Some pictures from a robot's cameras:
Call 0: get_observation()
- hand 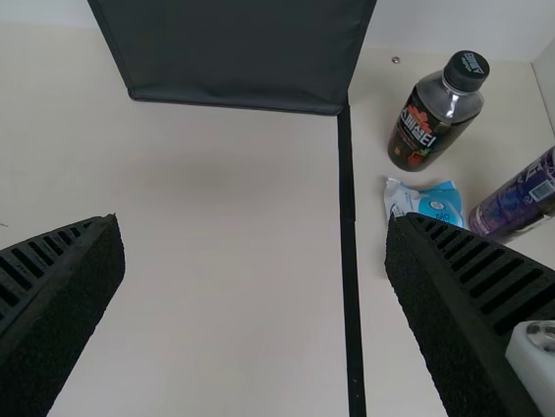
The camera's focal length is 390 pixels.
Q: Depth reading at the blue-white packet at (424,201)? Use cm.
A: 42.9cm.
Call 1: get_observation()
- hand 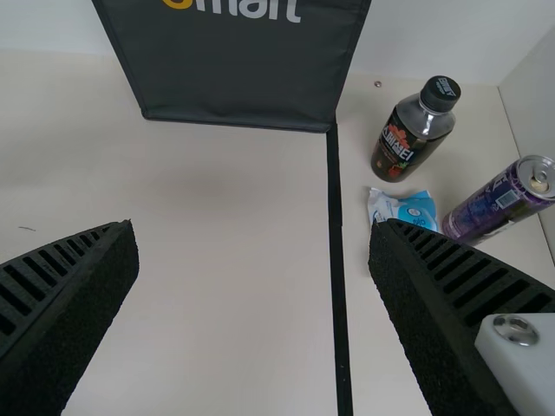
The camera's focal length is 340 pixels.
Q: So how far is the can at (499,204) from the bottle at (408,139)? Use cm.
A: 12.5cm.
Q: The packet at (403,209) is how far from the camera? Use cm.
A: 43.0cm.
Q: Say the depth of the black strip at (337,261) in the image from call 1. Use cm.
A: 45.1cm.
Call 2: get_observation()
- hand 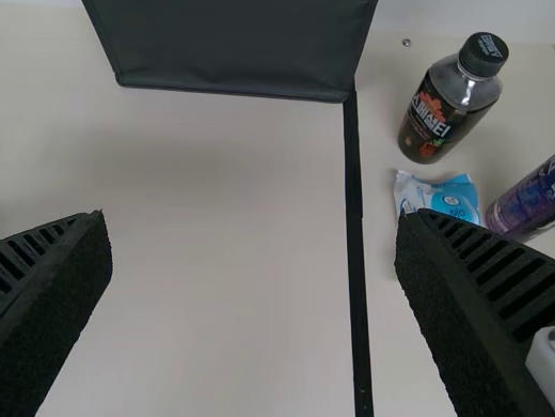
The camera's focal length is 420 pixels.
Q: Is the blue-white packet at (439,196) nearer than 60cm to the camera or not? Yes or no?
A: Yes.
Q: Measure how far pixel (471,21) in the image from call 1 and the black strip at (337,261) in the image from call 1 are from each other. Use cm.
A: 41.2cm.
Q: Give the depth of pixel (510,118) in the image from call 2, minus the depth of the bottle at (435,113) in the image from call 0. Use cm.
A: 13.9cm.
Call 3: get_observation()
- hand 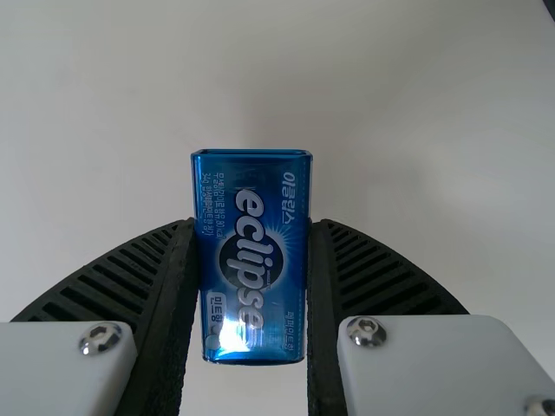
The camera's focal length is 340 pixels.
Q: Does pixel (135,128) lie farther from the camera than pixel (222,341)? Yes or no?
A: Yes.
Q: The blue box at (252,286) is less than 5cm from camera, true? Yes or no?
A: No.
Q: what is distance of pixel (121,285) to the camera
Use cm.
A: 8.6cm.
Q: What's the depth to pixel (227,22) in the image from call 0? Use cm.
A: 40.6cm.
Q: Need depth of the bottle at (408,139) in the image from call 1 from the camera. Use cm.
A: 41.9cm.
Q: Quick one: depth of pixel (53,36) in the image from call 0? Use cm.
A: 55.5cm.
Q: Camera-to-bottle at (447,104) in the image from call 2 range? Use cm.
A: 40.4cm.
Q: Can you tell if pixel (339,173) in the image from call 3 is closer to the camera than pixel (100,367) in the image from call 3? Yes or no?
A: No.
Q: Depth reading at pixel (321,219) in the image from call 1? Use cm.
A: 47.4cm.
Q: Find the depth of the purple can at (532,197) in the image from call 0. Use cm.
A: 37.8cm.
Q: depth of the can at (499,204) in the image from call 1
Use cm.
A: 38.1cm.
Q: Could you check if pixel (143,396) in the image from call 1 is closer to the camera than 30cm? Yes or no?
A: No.
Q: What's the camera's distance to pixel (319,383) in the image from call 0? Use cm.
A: 39.6cm.
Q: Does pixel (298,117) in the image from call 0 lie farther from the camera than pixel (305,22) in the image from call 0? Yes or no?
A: Yes.
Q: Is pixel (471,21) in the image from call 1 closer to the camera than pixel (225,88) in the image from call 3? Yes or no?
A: No.
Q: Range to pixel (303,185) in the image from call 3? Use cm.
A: 10.6cm.
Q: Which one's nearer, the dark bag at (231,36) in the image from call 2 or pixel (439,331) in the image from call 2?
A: Pixel (439,331) in the image from call 2.
